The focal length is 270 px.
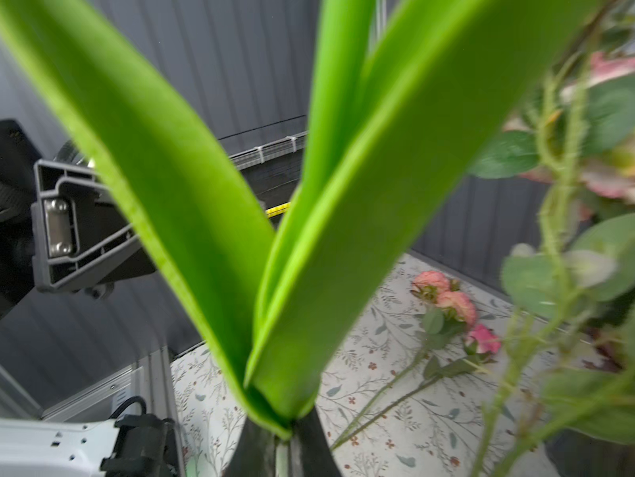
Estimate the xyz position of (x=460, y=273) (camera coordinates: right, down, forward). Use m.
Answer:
(0.374, 0.085, 0.761)

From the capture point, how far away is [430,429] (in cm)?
46.2

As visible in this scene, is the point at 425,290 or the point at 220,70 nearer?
the point at 220,70

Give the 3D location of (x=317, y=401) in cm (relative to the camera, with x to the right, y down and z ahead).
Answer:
(-0.1, 4.3, 7.8)

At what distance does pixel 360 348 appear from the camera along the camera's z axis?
1.965ft

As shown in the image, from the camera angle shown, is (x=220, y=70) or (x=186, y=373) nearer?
(x=220, y=70)

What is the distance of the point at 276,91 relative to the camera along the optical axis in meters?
0.627

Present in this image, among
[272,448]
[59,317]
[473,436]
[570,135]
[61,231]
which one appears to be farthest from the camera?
[59,317]

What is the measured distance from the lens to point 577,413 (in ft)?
0.524

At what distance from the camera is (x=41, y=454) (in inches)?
11.22

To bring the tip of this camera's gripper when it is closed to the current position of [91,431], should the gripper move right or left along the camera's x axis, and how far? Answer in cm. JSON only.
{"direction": "left", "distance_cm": 29.0}

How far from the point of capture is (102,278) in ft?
0.410

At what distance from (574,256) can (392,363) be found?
0.463 metres

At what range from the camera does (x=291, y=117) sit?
0.669 m

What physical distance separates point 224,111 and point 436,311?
0.599 m

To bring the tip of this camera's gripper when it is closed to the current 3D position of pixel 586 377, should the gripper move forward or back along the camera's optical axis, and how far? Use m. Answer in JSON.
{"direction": "forward", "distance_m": 0.065}

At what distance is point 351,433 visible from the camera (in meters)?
0.464

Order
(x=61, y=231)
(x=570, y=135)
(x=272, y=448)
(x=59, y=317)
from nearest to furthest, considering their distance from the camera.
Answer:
(x=272, y=448), (x=61, y=231), (x=570, y=135), (x=59, y=317)

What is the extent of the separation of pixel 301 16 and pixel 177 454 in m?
0.876

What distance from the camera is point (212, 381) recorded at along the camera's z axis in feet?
1.871

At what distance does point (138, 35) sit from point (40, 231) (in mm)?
521

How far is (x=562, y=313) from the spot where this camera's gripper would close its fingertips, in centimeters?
15.6

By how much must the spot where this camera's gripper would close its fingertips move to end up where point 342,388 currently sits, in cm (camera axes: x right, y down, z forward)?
(5.6, 22.1, 43.5)

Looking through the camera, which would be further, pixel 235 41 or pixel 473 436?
pixel 235 41

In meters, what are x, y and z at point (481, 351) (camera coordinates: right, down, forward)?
(0.289, 0.189, 0.522)

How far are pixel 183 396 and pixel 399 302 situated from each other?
0.537 metres

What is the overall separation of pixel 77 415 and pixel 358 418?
1.974 feet
